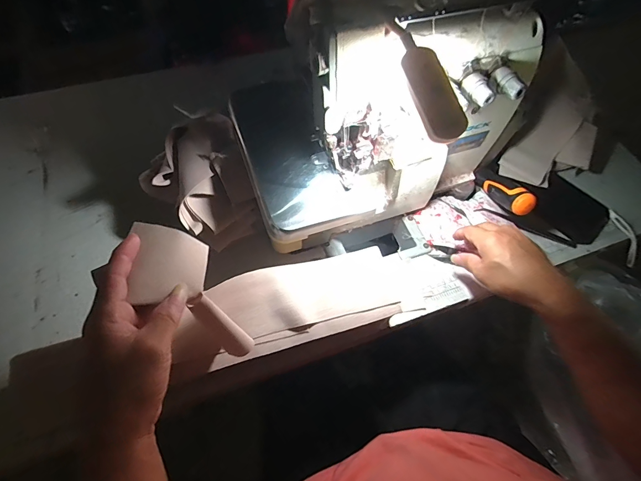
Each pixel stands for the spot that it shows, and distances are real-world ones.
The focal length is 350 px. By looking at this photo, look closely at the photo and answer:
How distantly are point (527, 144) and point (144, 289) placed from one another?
53.8cm

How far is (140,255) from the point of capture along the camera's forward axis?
0.26m

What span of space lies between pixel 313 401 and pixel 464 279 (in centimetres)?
27.5

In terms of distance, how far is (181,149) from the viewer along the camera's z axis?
421 mm

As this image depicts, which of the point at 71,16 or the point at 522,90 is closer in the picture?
the point at 522,90

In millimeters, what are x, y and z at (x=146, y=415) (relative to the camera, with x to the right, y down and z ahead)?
(-112, 111, 215)

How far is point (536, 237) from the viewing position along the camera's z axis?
1.624ft

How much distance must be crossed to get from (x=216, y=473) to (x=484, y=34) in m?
0.62

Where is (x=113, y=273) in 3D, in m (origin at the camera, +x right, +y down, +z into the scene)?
(-0.145, 0.023, 0.234)

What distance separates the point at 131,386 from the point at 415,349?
466 millimetres

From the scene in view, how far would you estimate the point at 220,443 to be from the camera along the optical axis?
1.634 feet

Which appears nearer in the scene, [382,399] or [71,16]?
[382,399]

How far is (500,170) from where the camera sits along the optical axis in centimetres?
52.7

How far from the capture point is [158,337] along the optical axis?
22.8 cm

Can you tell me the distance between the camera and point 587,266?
558 mm

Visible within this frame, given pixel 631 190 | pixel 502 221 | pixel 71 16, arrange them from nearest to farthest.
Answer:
pixel 502 221
pixel 631 190
pixel 71 16

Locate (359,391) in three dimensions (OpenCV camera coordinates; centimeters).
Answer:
(5.7, 22.4, 51.5)

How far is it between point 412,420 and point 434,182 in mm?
335

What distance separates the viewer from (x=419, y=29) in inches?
12.10

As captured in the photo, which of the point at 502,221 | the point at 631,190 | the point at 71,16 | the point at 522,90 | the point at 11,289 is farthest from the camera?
the point at 71,16

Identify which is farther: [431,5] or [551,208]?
[551,208]

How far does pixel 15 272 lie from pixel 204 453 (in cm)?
35.0

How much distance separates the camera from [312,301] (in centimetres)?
36.3
